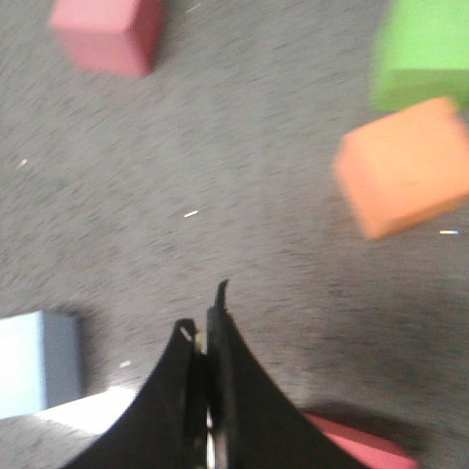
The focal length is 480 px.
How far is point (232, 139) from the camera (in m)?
0.379
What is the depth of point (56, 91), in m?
0.412
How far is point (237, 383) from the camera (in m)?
0.083
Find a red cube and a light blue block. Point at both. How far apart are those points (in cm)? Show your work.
Red cube: pixel (106, 34), depth: about 35.3 cm
Light blue block: pixel (14, 365), depth: about 29.9 cm
Gap across the image: about 23.0 cm
Depth gap = 35.3 - 29.9 = 5.4 cm
Distance = sqrt(gap across the image^2 + depth gap^2) = sqrt(23.0^2 + 5.4^2) = 23.6 cm
